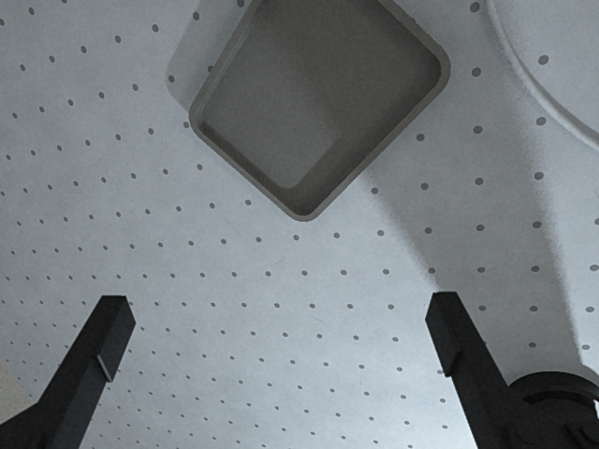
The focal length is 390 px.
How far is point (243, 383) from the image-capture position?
50.6cm

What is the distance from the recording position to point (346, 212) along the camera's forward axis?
0.354 metres

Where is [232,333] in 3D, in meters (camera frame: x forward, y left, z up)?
(0.469, 0.081, -0.132)

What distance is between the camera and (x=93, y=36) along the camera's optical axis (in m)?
0.350

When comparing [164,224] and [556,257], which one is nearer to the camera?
[556,257]

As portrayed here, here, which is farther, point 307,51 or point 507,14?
point 307,51

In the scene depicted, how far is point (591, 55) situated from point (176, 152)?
33.8 cm

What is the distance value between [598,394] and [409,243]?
215mm

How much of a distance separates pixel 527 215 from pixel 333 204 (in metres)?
0.158

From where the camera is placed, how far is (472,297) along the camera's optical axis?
1.163 feet

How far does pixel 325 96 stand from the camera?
311 millimetres

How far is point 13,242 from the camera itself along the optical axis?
516 millimetres

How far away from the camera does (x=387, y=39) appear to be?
280 mm

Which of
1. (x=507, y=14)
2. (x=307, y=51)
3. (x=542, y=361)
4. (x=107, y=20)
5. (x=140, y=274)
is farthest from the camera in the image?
(x=140, y=274)

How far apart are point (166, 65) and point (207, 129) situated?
0.065 meters

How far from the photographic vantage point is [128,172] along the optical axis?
407mm

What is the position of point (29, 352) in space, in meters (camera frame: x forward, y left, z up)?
(0.631, 0.441, -0.208)

